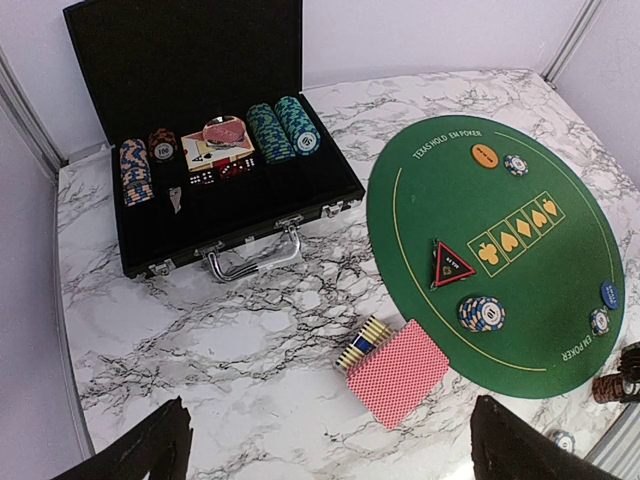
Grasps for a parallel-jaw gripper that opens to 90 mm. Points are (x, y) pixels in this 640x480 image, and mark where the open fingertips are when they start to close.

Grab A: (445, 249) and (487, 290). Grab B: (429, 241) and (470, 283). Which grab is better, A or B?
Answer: B

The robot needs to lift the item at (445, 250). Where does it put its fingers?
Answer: [[437, 297], [446, 236]]

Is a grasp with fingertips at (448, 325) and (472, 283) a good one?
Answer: No

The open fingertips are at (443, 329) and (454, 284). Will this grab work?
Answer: No

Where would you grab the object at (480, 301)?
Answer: [[477, 293], [479, 341]]

